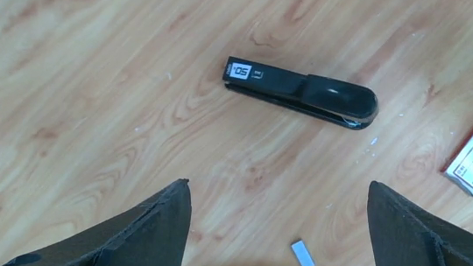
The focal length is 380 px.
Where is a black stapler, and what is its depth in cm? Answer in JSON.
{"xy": [328, 99], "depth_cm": 32.2}
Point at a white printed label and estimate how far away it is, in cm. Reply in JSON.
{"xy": [240, 69], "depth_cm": 35.0}
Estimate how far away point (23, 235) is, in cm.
39.5
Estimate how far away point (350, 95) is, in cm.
31.7
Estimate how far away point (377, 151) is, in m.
0.38
